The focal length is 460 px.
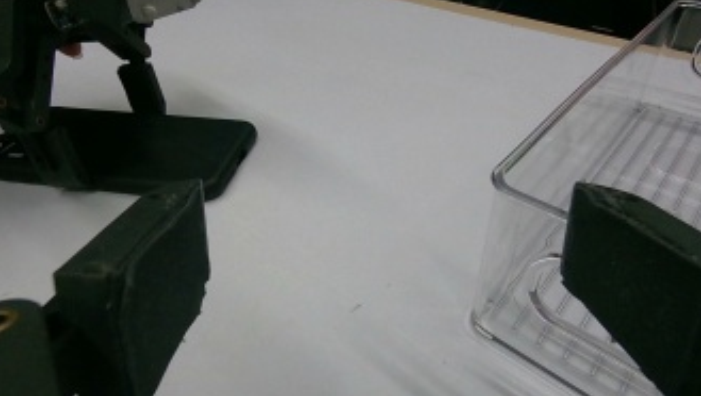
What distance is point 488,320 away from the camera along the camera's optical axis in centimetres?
18.5

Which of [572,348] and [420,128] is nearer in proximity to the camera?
[572,348]

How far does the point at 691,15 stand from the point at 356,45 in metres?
0.260

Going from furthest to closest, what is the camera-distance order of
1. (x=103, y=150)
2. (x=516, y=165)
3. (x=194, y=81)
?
(x=194, y=81) > (x=103, y=150) > (x=516, y=165)

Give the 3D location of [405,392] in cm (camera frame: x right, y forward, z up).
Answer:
(2.0, 17.1, -7.0)

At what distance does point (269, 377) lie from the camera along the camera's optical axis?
0.176m

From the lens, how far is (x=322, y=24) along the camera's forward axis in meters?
0.488

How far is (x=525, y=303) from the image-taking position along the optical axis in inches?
6.49

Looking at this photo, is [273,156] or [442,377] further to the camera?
[273,156]

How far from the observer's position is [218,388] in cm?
17.3

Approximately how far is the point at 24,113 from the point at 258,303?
5.90 inches

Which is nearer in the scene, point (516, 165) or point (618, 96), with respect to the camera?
point (516, 165)

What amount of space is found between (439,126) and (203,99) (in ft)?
0.597

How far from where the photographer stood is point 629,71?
0.251 metres

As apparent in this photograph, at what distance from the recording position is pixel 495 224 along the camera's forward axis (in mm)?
152

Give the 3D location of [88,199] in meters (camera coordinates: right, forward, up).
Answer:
(-0.149, 0.260, 0.000)

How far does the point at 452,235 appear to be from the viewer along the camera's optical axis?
0.234 m

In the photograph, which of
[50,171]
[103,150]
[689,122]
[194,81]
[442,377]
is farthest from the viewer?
[194,81]

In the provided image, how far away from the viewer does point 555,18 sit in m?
1.849

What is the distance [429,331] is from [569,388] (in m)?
0.053

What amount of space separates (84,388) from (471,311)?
0.513ft

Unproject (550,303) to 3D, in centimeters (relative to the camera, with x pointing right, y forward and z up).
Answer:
(8.5, 19.9, -4.4)

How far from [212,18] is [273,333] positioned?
427mm
